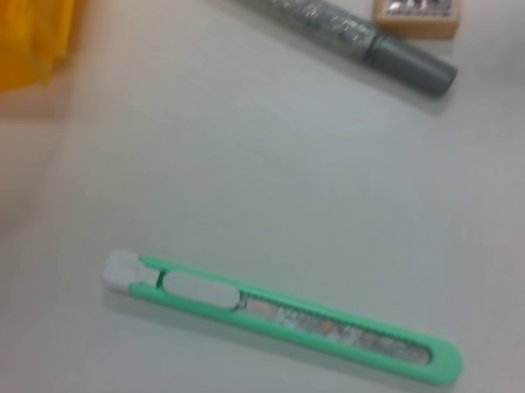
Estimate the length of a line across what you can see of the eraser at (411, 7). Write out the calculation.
True span ≈ 3.2 cm
Edges: (373, 7), (460, 9)
Span in pixels = √((460 − 373)² + (9 − 7)²) = 87 px
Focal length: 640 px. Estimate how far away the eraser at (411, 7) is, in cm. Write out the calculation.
Depth = focal length × true span / span in pixels = 640 × 3.2 / 87 = 23.5 cm
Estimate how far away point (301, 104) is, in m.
0.262
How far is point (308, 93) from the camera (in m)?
0.263
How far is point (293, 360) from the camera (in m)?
0.231
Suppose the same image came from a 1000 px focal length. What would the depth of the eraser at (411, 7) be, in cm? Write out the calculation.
Depth = focal length × true span / span in pixels = 1000 × 3.2 / 87 = 36.8 cm
